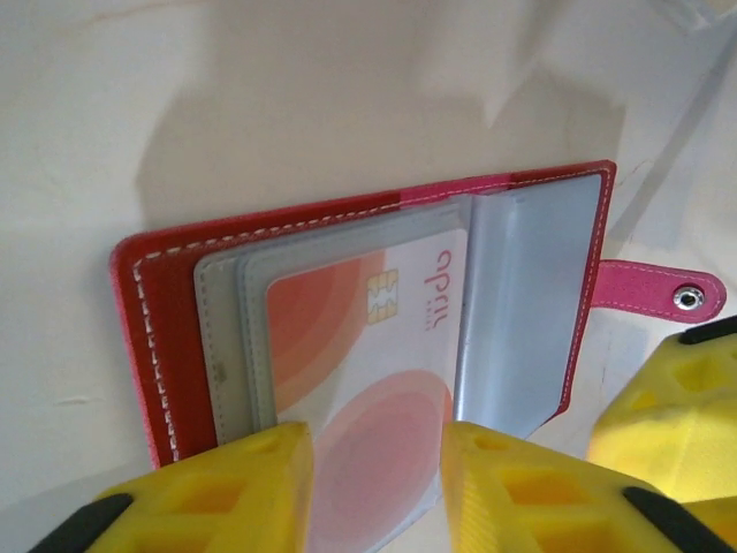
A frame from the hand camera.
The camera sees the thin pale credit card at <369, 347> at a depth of 10.0cm.
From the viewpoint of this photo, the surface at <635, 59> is 15.4cm away.
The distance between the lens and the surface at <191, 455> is 8.0cm.
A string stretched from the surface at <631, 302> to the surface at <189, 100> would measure 18.0cm.
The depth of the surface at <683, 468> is 10.1cm.
